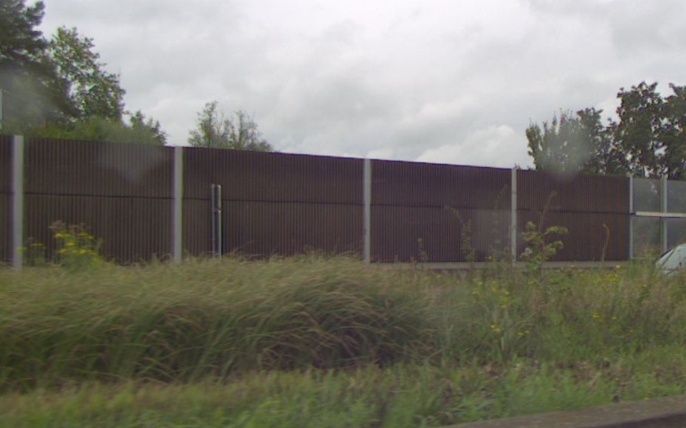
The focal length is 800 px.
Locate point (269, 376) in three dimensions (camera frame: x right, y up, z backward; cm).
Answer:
(-31, -66, -343)

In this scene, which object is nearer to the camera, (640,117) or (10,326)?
(10,326)

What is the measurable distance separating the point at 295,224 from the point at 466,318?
2023cm

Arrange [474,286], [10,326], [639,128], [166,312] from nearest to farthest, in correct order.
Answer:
[10,326], [166,312], [474,286], [639,128]

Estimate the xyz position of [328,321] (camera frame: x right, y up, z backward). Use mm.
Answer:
(-62, -493, -3843)

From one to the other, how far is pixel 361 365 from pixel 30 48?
172ft

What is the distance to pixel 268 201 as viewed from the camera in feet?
78.7

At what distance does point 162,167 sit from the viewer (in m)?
22.7

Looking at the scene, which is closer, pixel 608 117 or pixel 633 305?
pixel 633 305

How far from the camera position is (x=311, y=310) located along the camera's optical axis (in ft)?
12.4

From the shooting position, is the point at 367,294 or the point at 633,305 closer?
the point at 367,294

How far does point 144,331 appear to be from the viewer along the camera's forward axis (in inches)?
138

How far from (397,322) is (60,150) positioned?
19.1 metres

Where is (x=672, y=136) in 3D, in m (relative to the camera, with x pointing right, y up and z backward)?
(25.49, 5.78, -60.23)

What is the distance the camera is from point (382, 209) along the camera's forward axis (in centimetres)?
2586

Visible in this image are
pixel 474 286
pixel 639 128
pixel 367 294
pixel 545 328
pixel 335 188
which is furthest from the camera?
pixel 639 128

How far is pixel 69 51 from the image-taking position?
65.0 m

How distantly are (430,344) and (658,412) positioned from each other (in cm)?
174

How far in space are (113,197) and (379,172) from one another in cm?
823

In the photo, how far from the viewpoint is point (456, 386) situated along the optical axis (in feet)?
9.54

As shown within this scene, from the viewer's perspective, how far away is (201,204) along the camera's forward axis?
23.0 meters

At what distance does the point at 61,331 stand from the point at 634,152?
64574 mm

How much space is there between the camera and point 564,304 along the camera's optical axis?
197 inches
